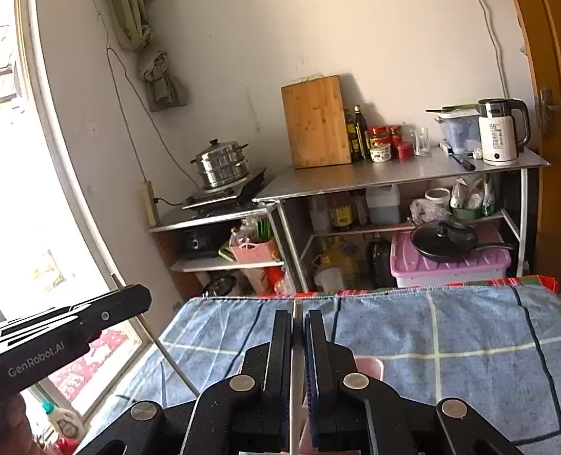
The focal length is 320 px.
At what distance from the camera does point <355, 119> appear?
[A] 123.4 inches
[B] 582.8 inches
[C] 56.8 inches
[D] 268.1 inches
C
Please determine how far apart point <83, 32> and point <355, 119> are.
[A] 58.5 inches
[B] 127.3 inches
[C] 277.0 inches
A
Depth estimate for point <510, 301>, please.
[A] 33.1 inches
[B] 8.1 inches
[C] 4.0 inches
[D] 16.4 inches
D
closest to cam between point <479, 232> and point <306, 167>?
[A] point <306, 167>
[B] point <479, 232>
B
